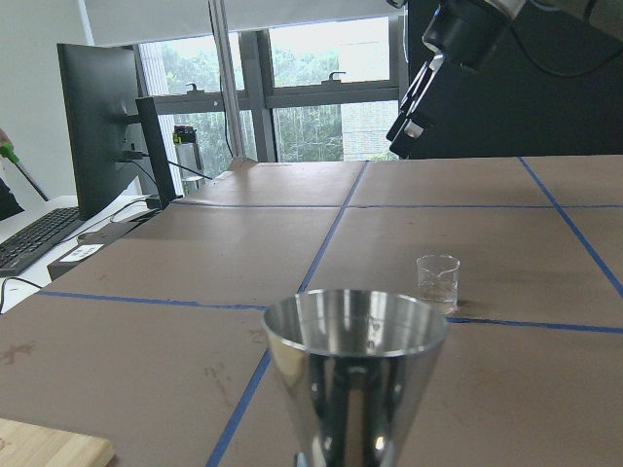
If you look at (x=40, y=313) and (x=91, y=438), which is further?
(x=40, y=313)

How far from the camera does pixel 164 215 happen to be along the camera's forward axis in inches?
38.20

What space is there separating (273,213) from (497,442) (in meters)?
0.648

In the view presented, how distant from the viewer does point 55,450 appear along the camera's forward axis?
367 mm

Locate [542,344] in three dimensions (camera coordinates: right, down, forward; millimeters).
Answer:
(241, 114, 473)

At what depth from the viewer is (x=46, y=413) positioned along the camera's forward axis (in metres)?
0.435

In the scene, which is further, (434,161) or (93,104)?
(434,161)

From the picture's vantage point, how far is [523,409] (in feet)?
1.292

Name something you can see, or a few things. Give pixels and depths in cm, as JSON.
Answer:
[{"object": "cup", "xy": [438, 282], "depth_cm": 53.7}]

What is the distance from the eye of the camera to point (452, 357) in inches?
18.37

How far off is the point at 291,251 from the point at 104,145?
1.625 ft

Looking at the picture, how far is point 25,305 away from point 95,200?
310 mm

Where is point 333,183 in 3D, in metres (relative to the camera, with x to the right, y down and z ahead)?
(0.052, -0.129, 1.103)

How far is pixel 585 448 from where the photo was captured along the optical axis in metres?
0.351

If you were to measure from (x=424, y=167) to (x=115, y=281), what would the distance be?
0.803 metres

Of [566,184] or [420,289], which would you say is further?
[566,184]

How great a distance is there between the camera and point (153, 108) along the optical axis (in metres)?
1.061

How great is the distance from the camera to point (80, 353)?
20.58 inches
